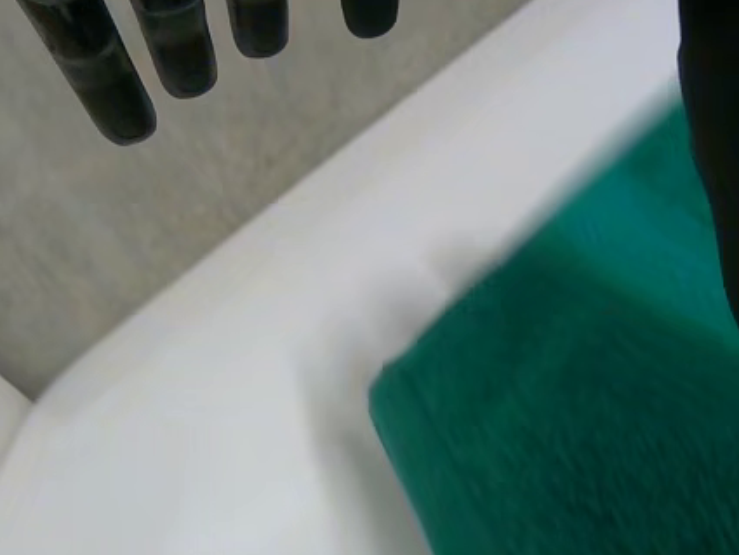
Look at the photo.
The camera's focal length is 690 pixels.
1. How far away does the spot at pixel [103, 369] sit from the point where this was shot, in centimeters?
51.0
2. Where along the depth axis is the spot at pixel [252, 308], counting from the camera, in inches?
15.3
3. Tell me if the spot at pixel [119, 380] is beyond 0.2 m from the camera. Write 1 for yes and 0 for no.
1
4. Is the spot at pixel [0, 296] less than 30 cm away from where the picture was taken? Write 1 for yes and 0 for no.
0
